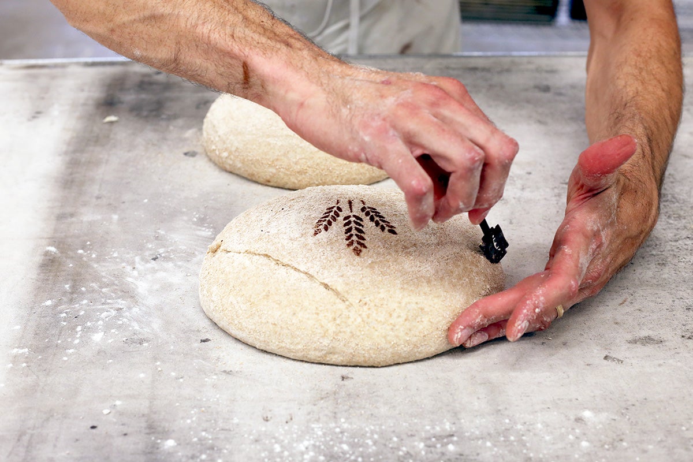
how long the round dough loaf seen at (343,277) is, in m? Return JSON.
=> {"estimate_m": 0.265}
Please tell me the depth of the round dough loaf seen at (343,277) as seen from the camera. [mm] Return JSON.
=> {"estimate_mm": 891}
